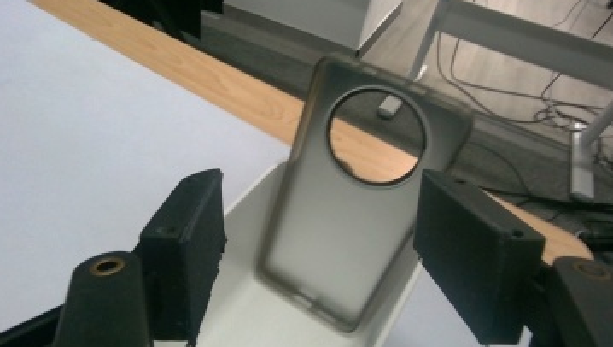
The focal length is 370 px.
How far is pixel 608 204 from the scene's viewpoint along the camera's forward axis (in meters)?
1.34

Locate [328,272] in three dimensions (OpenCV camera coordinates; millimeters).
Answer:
(14, 65, 244)

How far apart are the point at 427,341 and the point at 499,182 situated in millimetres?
1279

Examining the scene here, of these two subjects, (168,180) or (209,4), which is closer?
(168,180)

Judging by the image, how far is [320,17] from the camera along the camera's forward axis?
174.2 cm

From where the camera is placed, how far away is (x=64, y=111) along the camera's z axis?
360 millimetres

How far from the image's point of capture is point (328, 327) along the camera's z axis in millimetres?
251

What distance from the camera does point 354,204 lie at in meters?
0.21

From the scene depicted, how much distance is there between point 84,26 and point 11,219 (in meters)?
0.36

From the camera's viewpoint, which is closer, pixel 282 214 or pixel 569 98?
pixel 282 214

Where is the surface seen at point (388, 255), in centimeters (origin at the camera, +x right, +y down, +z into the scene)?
(4.8, 4.8, 21.9)

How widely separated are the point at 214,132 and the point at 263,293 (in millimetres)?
181

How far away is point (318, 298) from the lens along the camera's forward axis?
0.840ft

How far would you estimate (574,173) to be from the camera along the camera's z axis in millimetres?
1426

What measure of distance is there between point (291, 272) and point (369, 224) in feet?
0.24

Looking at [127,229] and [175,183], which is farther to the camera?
[175,183]

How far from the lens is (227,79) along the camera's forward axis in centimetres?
47.9

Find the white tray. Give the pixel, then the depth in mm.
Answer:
(267,334), 241 mm

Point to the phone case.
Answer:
[350, 205]
